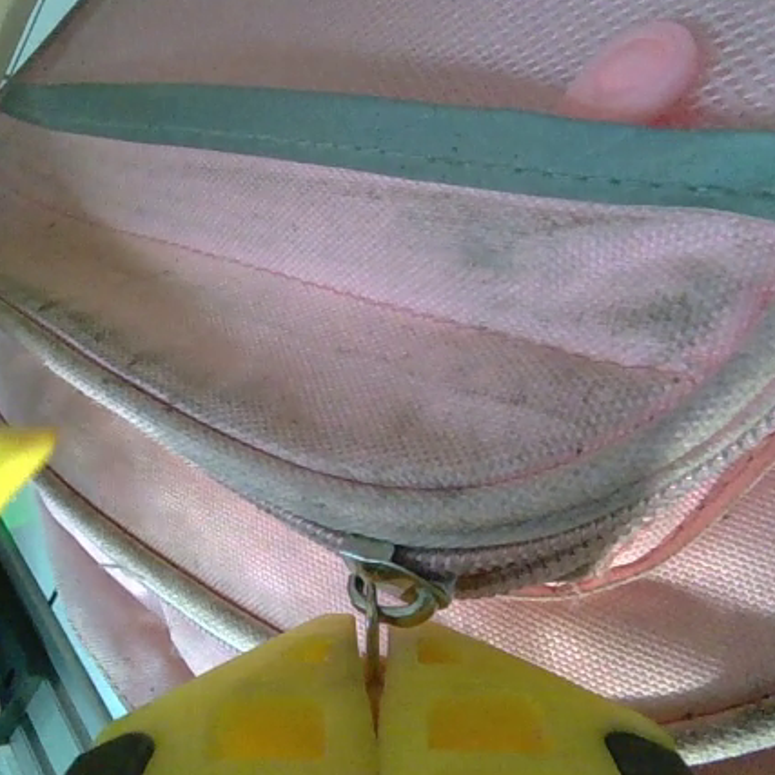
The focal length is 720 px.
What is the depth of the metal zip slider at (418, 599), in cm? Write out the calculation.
Physical size ≈ 1.2 cm
Edge pixels: (361, 611), (452, 593)
Size in the image = √((452 - 361)² + (611 - 593)²) = 93 px
Depth = focal length × physical size / size in the image = 720 × 1.2 / 93 = 9.3 cm
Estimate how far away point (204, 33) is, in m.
0.161
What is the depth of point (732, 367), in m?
0.080
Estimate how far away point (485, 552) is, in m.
0.085
